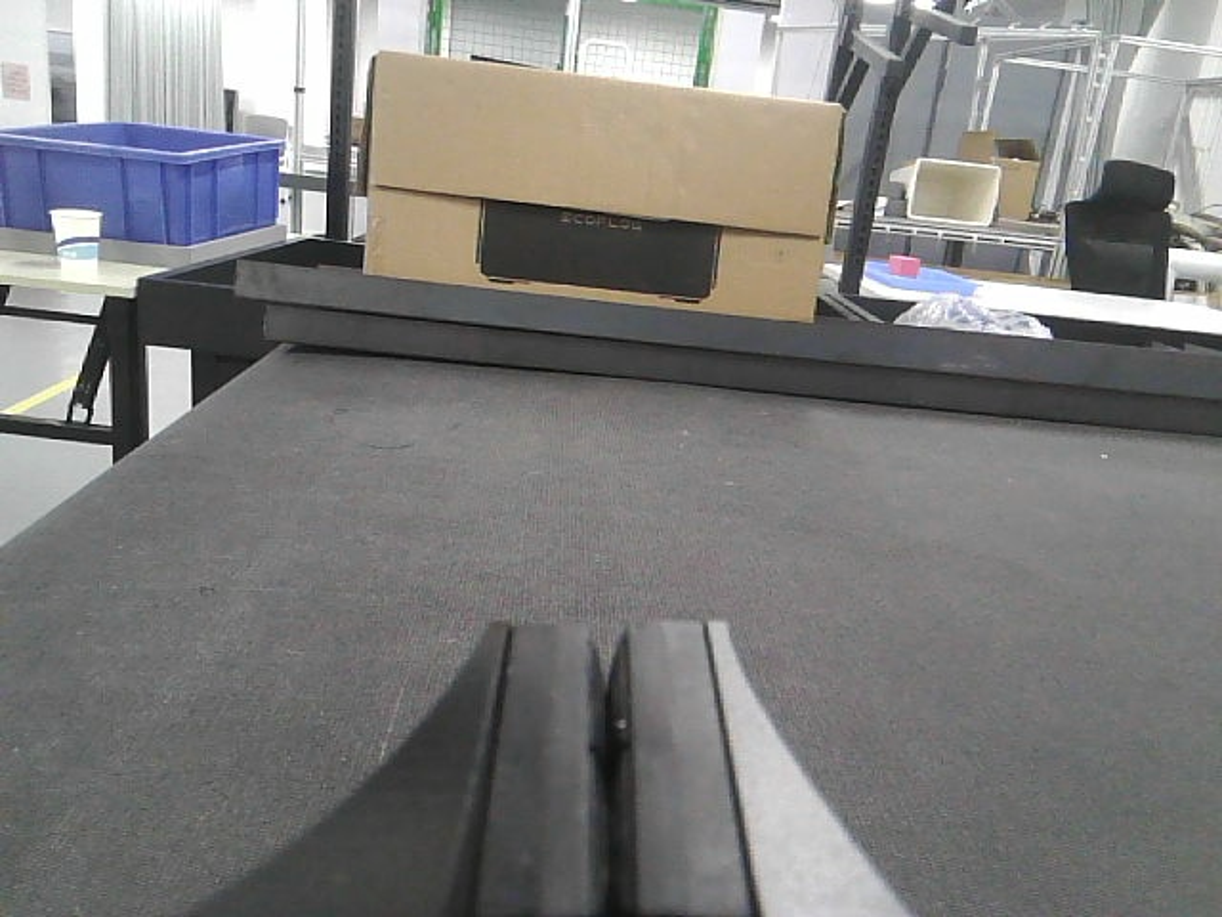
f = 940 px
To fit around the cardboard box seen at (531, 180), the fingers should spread 21 centimeters.
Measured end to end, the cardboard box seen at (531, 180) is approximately 46 centimeters.
